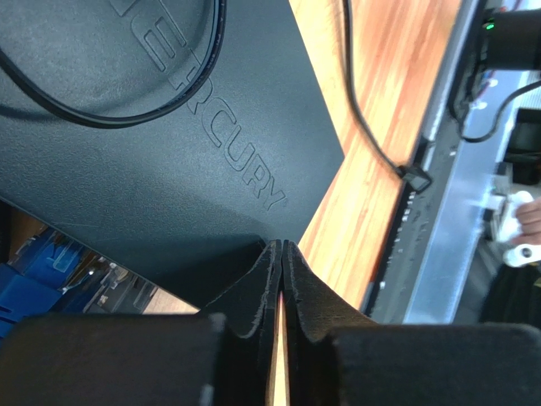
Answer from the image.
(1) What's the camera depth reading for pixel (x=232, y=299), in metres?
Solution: around 0.086 meters
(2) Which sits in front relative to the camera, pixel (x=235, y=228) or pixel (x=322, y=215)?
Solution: pixel (x=235, y=228)
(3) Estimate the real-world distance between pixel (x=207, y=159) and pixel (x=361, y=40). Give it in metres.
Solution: around 0.159 meters
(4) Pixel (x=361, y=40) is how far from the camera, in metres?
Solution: around 0.222 meters
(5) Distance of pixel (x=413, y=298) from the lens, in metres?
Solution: around 0.458 meters
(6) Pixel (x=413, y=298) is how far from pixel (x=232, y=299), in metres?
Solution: around 0.430 meters
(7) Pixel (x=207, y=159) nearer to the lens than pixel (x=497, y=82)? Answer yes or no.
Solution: yes
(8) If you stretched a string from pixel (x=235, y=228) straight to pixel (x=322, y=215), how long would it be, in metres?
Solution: around 0.113 meters
